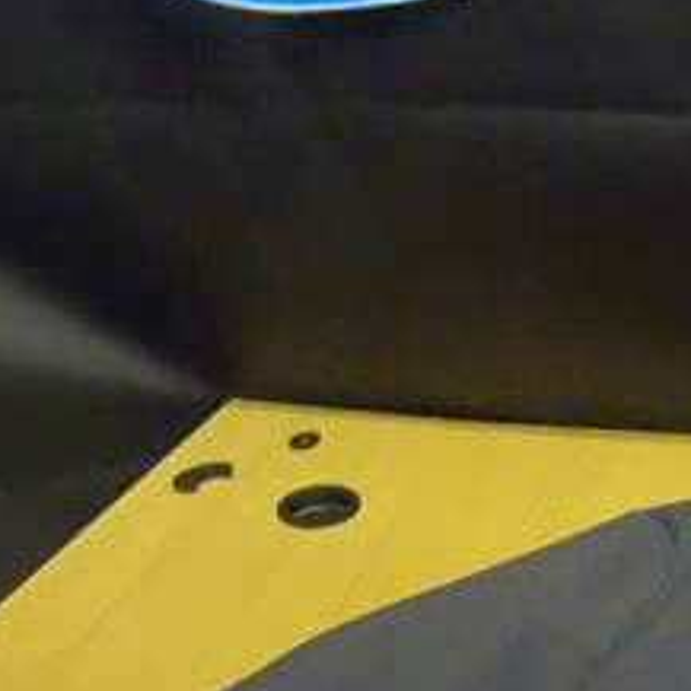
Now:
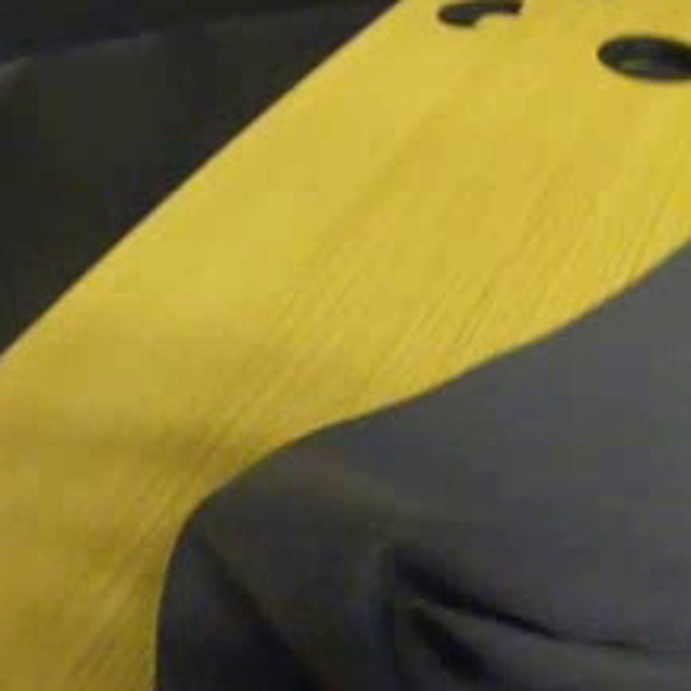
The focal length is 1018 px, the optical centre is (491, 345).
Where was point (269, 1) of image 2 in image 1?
[73, 458]
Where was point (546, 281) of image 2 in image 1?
[180, 685]
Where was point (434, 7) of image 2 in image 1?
[171, 475]
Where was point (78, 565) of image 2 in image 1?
out of view
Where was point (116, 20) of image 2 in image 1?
out of view
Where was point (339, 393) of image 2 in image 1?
out of view
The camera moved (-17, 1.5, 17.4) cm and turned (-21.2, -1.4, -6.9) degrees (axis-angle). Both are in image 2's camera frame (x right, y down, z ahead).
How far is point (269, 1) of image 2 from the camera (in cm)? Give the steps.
In image 1: (73, 458)
Lens distortion: too large to triangulate
Depth ≈ 55.8 cm
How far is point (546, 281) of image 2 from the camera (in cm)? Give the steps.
In image 1: (180, 685)
Lens distortion: too large to triangulate
Depth ≈ 32.7 cm
